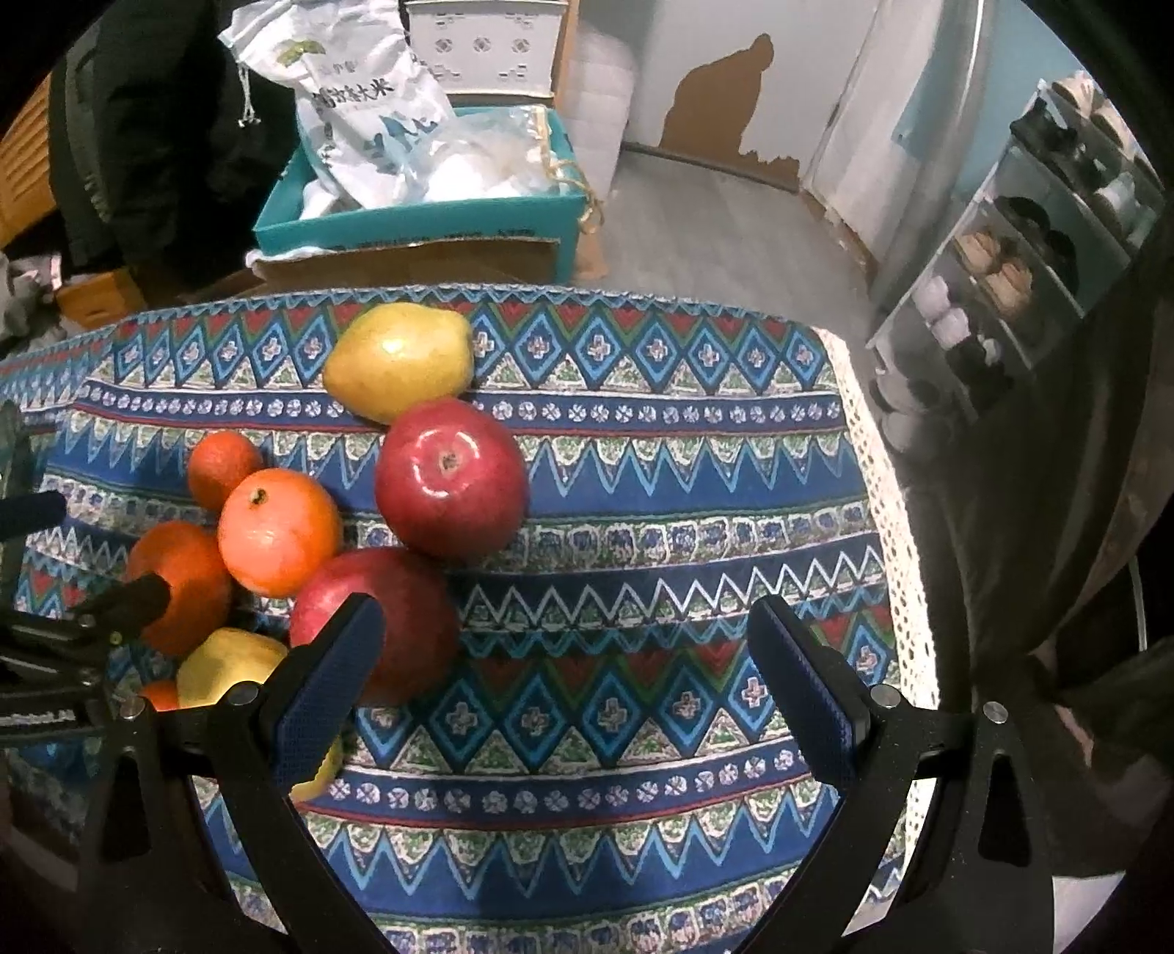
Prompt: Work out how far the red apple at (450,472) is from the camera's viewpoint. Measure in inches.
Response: 7.0

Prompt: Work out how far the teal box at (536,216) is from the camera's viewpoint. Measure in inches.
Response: 15.7

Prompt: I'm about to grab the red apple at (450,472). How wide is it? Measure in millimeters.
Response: 67

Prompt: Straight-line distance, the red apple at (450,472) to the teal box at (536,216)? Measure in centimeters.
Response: 33.9

